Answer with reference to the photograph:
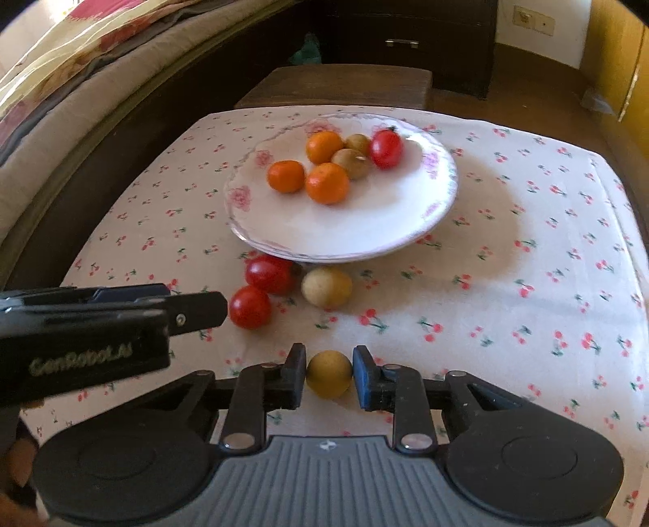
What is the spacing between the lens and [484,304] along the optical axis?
0.18 m

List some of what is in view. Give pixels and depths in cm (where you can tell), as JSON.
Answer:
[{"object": "cherry-print cloth", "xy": [527, 284], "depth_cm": 18.3}, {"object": "bed", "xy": [81, 81]}, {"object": "white flowered plate", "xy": [365, 219], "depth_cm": 22.9}, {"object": "yellow-brown fruit", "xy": [327, 287], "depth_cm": 18.5}, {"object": "red tomato", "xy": [386, 148], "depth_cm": 23.9}]

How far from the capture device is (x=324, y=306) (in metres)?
0.19

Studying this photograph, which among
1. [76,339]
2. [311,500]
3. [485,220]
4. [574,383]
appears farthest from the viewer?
[485,220]

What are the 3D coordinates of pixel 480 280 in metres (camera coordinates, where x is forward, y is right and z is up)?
(0.193, 0.106, 0.001)

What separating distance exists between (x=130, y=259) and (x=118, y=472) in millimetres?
270

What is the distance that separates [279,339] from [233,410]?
0.415 ft

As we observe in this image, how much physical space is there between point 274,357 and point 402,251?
4.56 inches

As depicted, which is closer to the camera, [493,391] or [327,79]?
[493,391]

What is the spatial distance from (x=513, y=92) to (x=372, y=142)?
97.7 cm

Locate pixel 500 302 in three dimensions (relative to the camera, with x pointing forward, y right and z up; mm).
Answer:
(182, 118, -14)

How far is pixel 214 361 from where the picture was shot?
19.2 cm

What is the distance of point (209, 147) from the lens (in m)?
0.34

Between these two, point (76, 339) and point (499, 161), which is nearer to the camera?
point (76, 339)

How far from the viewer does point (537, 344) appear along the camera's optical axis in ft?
0.53

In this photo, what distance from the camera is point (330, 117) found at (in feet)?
0.90

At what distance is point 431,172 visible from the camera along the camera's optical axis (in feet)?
0.75

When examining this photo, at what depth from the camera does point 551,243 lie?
195 millimetres
